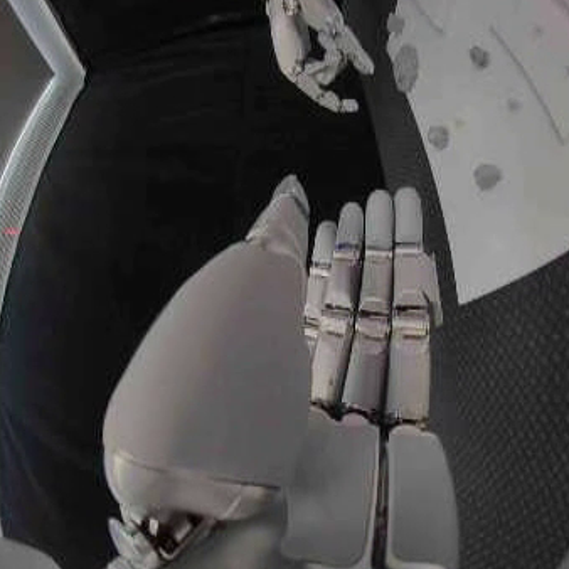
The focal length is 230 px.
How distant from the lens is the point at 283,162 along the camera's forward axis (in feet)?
2.665

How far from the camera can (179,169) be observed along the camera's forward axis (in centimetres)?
81.8

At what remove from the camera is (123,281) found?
0.698 m

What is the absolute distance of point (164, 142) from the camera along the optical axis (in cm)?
86.2

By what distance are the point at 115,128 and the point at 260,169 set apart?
2.911 ft

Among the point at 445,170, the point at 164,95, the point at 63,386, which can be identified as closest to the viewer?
the point at 445,170

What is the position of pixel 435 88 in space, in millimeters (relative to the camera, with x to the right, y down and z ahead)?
(199, -194, 217)

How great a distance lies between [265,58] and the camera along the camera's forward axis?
99.6 centimetres

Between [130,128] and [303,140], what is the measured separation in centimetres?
88.9

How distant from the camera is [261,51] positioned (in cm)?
101.5

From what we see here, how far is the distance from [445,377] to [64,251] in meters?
1.285

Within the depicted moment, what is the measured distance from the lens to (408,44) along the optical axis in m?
0.246

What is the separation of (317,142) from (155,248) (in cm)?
69.3

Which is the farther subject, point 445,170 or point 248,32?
point 248,32

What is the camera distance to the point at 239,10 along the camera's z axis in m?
1.015

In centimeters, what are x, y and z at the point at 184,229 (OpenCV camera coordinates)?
(-35.2, -15.4, 75.0)

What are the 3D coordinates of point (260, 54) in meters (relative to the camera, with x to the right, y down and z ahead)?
(-0.109, -1.007, 1.006)

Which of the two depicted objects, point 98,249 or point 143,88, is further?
point 143,88

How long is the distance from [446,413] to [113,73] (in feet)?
7.000

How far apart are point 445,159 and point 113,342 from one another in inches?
36.55

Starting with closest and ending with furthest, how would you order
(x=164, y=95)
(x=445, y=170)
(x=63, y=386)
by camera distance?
1. (x=445, y=170)
2. (x=63, y=386)
3. (x=164, y=95)

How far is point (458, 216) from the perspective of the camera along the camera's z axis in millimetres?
212

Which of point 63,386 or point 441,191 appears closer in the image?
point 441,191
